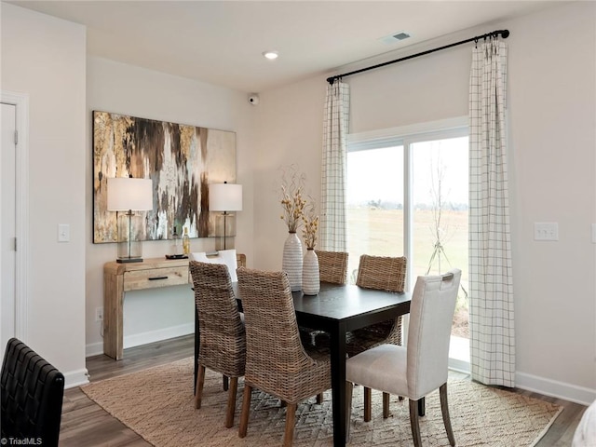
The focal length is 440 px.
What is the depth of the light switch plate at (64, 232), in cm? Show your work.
Endpoints: (63, 223), (63, 242)
True span ≈ 14.4 cm
Apparent span = 242 - 223 = 19 px
Depth = focal length * true span / apparent span = 440 * 14.4 / 19 = 333.5 cm
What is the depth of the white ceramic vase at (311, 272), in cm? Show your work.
Endpoints: (311, 249), (310, 296)
True span ≈ 31.8 cm
Apparent span = sqrt((311 - 310)^2 + (296 - 249)^2) = 47 px
Depth = focal length * true span / apparent span = 440 * 31.8 / 47 = 297.7 cm
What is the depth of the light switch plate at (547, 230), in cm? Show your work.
Endpoints: (534, 231), (558, 231)
True span ≈ 18.0 cm
Apparent span = 558 - 534 = 24 px
Depth = focal length * true span / apparent span = 440 * 18.0 / 24 = 330.0 cm
